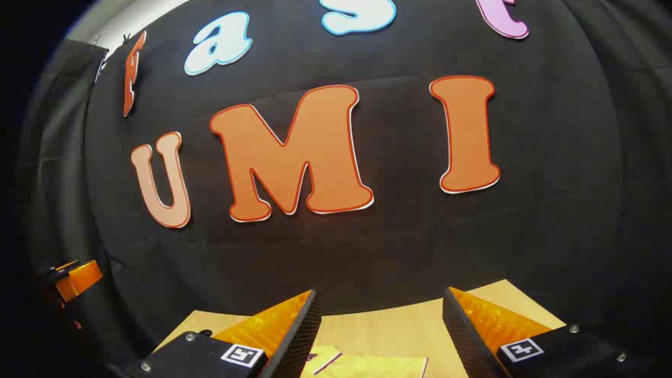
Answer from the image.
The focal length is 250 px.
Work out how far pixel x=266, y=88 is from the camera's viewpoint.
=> 51.7cm
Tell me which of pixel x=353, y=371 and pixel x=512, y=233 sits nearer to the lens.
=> pixel x=353, y=371
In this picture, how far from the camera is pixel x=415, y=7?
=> 43.0cm
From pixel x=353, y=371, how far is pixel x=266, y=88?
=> 75.2cm
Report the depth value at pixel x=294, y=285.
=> 63.4cm
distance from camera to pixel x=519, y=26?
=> 39.1cm
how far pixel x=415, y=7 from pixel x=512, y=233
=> 73.5cm
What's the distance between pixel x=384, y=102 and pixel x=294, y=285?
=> 57.8cm
